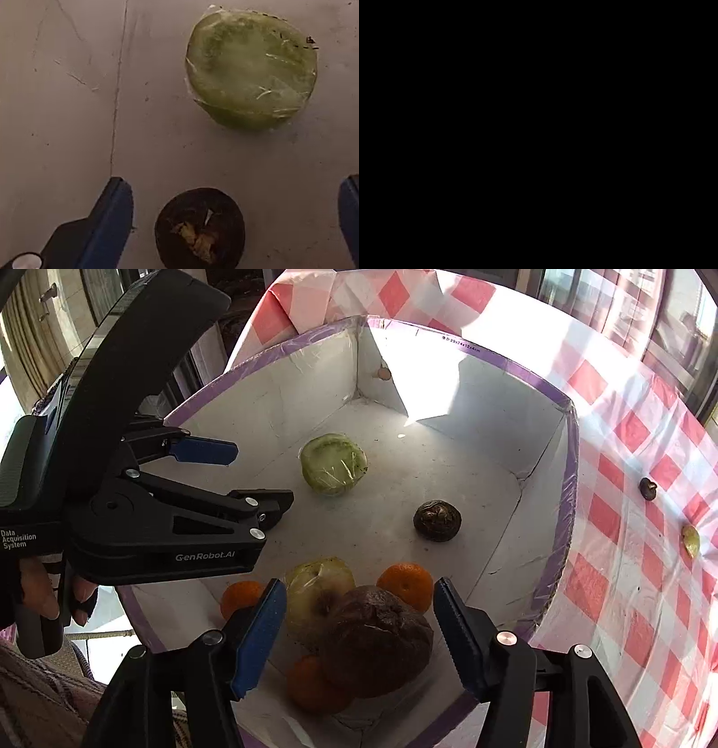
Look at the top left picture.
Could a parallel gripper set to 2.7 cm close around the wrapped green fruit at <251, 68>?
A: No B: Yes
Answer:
A
